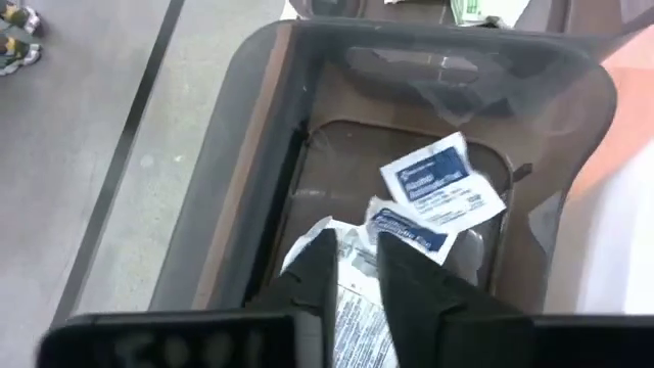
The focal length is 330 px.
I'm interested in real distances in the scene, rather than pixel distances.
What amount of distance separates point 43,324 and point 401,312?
1.79 metres

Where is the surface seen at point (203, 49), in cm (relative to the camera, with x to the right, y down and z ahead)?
(-52.8, -57.8, 137.8)

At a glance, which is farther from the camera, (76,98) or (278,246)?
(76,98)

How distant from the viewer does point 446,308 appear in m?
0.06

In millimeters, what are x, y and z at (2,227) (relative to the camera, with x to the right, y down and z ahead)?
(-1482, 181, 1484)

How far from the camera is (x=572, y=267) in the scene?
0.361ft

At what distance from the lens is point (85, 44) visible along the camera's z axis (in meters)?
1.57

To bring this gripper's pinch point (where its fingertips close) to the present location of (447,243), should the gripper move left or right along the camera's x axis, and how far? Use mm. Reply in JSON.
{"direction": "right", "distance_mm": 46}

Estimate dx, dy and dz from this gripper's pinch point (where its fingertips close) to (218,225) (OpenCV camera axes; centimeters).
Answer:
(-6.2, -0.2, 4.3)

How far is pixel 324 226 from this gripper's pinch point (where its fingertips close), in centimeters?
7.5

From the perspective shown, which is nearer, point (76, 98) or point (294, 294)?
point (294, 294)

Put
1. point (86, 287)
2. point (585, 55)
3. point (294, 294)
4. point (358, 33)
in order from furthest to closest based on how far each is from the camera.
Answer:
1. point (86, 287)
2. point (358, 33)
3. point (585, 55)
4. point (294, 294)

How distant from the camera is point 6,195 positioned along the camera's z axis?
1.51 m

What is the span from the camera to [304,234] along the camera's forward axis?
0.652 ft

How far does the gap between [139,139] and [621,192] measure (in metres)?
1.56

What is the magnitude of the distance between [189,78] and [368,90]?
1.37 metres

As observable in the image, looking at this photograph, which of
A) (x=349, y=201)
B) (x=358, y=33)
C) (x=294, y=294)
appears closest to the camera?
(x=294, y=294)

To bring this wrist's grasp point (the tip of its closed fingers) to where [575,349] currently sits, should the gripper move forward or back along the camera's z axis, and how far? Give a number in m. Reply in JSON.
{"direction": "back", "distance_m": 0.073}

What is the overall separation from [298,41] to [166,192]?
4.276 ft

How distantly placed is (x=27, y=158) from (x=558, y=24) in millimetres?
2043

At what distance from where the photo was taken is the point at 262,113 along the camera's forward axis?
6.25 inches

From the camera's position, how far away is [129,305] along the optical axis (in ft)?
4.04

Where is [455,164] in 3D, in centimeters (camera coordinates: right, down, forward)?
(6.9, -1.3, 18.2)

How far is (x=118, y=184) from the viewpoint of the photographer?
1356 mm

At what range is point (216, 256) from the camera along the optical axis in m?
0.15

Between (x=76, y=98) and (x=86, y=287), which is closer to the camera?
(x=86, y=287)
